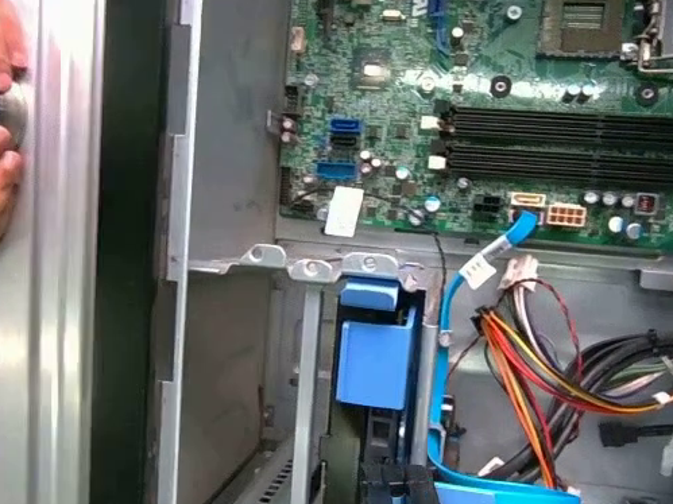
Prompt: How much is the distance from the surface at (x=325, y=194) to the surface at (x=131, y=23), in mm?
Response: around 161 mm

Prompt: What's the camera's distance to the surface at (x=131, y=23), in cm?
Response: around 16.1 cm

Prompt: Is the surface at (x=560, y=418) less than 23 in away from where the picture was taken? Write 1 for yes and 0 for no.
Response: 1

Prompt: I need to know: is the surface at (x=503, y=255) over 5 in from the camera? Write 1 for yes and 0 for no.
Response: 1

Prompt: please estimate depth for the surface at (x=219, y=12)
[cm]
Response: around 23.7 cm

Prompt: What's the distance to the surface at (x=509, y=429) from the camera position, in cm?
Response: around 30.6 cm

